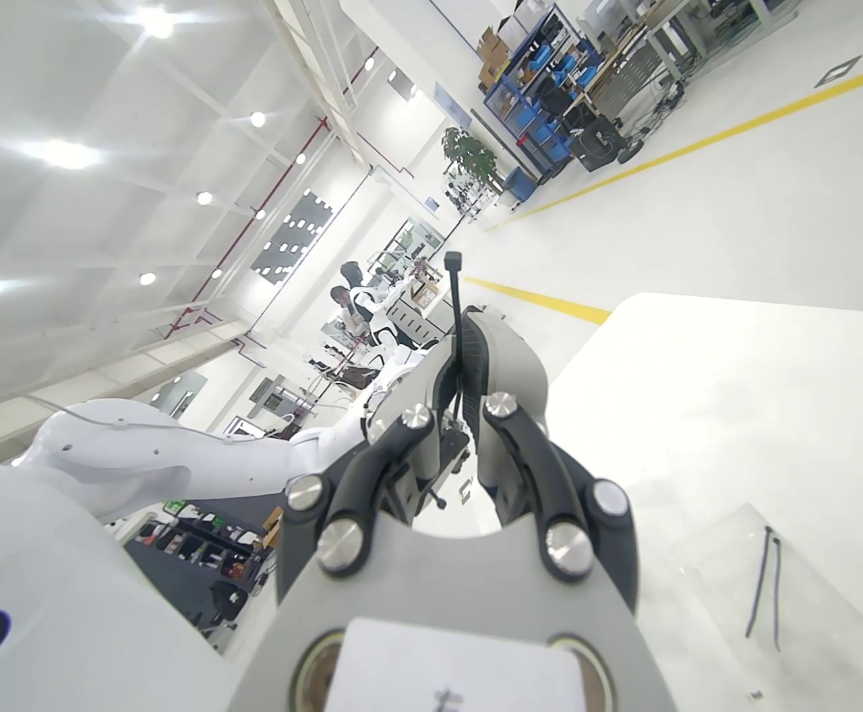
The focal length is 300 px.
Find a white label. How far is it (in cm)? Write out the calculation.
Pixel: (391, 666)
Opposite edges: (337, 665), (578, 665)
Size in the image = 578 - 337 = 241 px
Real size ~ 3.6 cm
Distance = focal length * real size / size in the image = 300 * 3.6 / 241 = 4.5 cm
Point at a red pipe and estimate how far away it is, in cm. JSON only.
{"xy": [321, 122], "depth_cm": 637.2}
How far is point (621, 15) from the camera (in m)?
3.02
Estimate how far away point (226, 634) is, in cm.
333.3
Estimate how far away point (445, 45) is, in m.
4.19
